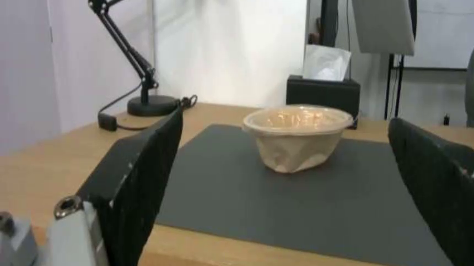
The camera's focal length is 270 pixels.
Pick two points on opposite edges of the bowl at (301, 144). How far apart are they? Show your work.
Physical size ≈ 12.2 cm
Edges: (295, 105), (305, 169)
Apparent size = √((305 − 295)² + (169 − 105)²) = 65 px
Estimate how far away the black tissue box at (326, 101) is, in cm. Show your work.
Physical size ≈ 19.5 cm
Edges: (286, 98), (358, 104)
Apparent size = √((358 − 286)² + (104 − 98)²) = 72 px
Distance = focal length × physical size ÷ apparent size = 270 × 19.5 ÷ 72 = 73.1 cm
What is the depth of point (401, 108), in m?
2.843
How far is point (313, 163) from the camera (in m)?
0.477
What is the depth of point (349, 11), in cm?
269.5
